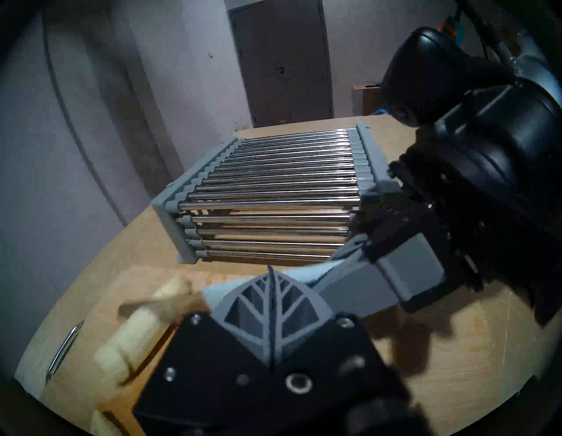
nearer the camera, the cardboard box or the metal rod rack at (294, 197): metal rod rack
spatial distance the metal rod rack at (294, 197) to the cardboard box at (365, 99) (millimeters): 3468
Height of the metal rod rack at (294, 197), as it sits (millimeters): 77
